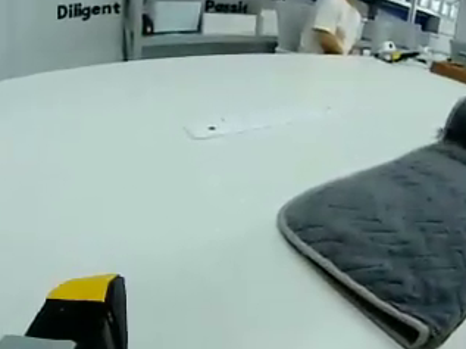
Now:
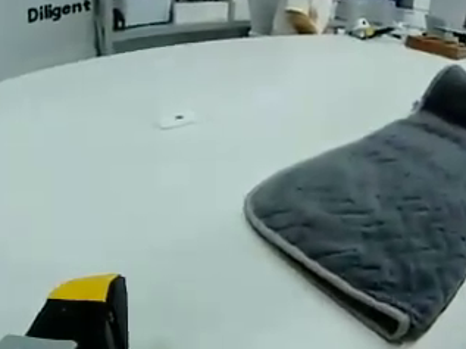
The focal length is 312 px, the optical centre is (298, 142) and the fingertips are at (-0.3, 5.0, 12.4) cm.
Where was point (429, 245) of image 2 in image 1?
[449, 265]
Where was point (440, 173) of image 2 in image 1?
[461, 198]
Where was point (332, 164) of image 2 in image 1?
[362, 184]
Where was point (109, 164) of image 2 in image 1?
[142, 168]
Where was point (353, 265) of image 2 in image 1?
[379, 279]
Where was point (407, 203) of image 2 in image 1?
[430, 226]
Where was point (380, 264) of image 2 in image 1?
[403, 280]
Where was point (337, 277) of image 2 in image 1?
[365, 289]
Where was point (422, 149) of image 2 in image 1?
[445, 175]
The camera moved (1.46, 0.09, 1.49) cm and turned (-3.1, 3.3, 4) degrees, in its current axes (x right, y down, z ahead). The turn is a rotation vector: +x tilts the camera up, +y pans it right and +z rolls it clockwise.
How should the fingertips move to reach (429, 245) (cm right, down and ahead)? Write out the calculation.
Same point in image 1: (449, 265)
Lens distortion: too large to triangulate
Depth ≈ 19.3 cm
Right of the camera ≈ 9.1 cm
Down from the camera ≈ 7.1 cm
Offset = (right, down, depth) - fingertips = (9.1, 7.1, 19.3) - (-0.3, 5.0, 12.4) = (9.4, 2.1, 6.9) cm
Between the fingers? no
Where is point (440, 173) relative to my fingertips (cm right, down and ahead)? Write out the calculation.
Same point in image 1: (461, 198)
Lens distortion: too large to triangulate
Depth ≈ 27.9 cm
Right of the camera ≈ 13.7 cm
Down from the camera ≈ 3.0 cm
Offset = (right, down, depth) - fingertips = (13.7, 3.0, 27.9) - (-0.3, 5.0, 12.4) = (14.0, -2.0, 15.5) cm
Between the fingers? no
